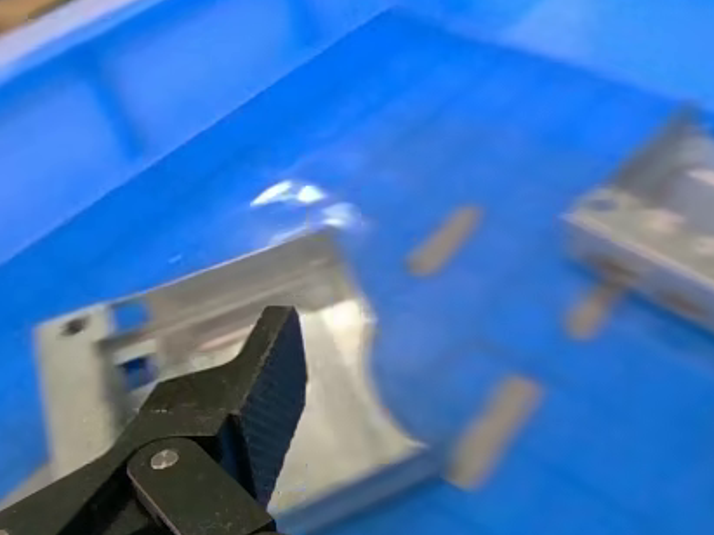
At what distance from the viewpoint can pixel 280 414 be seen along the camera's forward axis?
0.145m

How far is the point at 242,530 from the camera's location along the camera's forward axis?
97 millimetres

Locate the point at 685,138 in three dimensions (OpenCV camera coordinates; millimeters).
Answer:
(157, -62, 342)

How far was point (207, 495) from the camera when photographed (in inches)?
4.11

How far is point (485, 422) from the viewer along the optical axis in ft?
0.908

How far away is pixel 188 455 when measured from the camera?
0.370 ft

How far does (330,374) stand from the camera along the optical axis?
0.282m

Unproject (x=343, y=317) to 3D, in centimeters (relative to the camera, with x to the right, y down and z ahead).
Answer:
(-0.4, 2.0, 30.2)

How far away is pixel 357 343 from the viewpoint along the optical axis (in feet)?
0.955

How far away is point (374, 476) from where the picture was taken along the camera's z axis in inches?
9.86

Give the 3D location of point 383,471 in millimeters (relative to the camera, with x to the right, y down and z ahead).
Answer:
(9, 67, 251)

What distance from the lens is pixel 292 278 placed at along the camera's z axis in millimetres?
319
